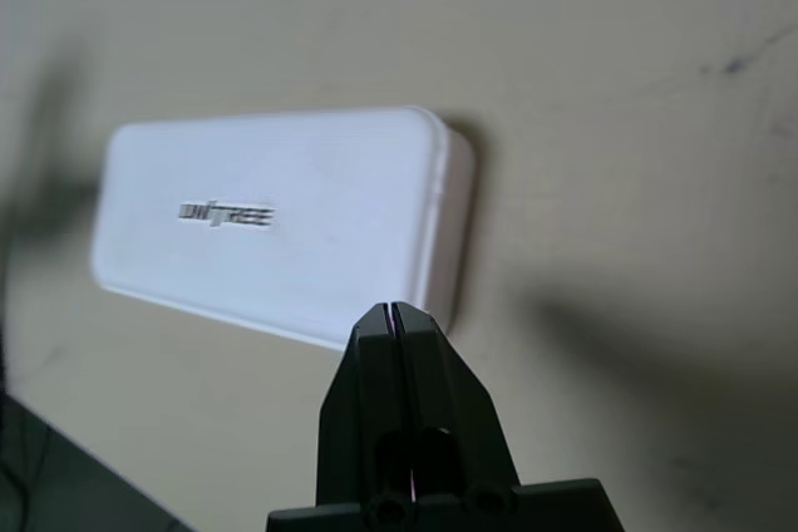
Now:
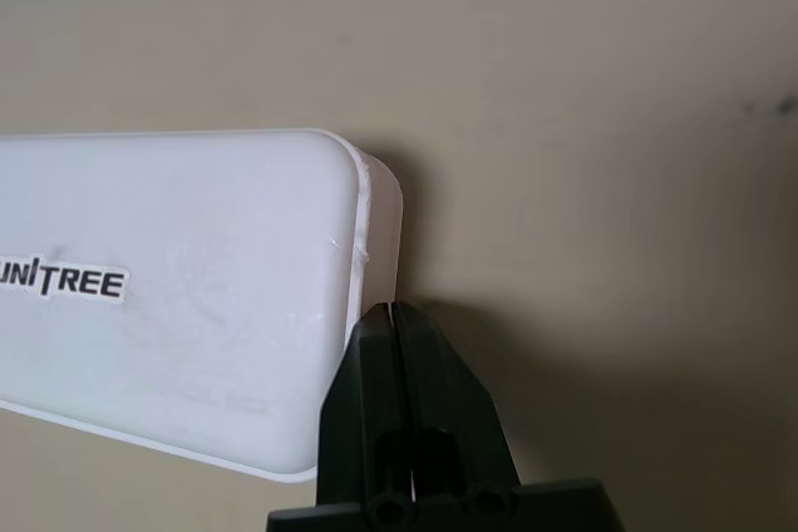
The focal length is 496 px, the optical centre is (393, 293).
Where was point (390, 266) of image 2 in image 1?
[460, 212]
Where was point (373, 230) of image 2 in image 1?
[447, 181]
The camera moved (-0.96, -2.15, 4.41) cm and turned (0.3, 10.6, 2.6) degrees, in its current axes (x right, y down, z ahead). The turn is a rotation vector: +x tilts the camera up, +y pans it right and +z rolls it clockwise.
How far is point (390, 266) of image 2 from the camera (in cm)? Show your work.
Same point in image 1: (460, 212)
Lens distortion: small
With the camera's turn undone = (460, 212) rotated by (-0.3, -10.6, -2.6) degrees = (364, 214)
Disparity in y = 214 - 266 = -52 px
Pixels from centre = 214 - 293 = -79 px
Depth = (focal length * move down - pixels from centre * move ahead) / disparity = (496 * (-2.15) - (-79) * 4.41) / (-52) = (-1066.4 - (-348.39)) / (-52) = -718.01 / (-52) = 13.8 cm
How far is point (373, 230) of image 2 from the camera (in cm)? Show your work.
Same point in image 1: (447, 181)
Lens distortion: small
With the camera's turn undone = (447, 181) rotated by (-0.3, -10.6, -2.6) degrees = (350, 184)
Disparity in y = 184 - 230 = -46 px
Pixels from centre = 184 - 293 = -109 px
Depth = (focal length * move down - pixels from centre * move ahead) / disparity = (496 * (-2.15) - (-109) * 4.41) / (-46) = (-1066.4 - (-480.69)) / (-46) = -585.71 / (-46) = 12.7 cm
